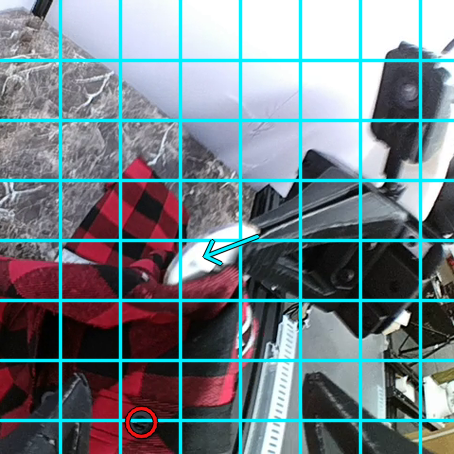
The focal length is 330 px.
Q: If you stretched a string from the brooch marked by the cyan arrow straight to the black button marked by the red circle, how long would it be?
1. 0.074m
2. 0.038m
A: 1. 0.074m
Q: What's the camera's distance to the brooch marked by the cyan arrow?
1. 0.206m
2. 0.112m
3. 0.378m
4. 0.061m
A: 2. 0.112m
